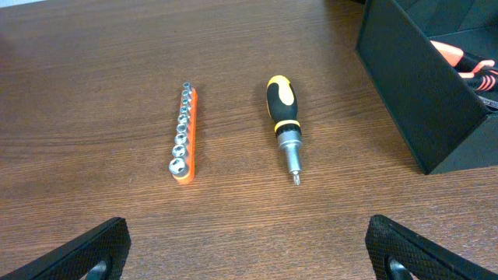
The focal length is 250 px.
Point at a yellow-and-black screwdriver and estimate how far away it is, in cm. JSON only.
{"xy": [281, 96], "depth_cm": 24.8}
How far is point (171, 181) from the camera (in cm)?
24.4
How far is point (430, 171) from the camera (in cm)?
20.8
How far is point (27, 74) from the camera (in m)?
0.38
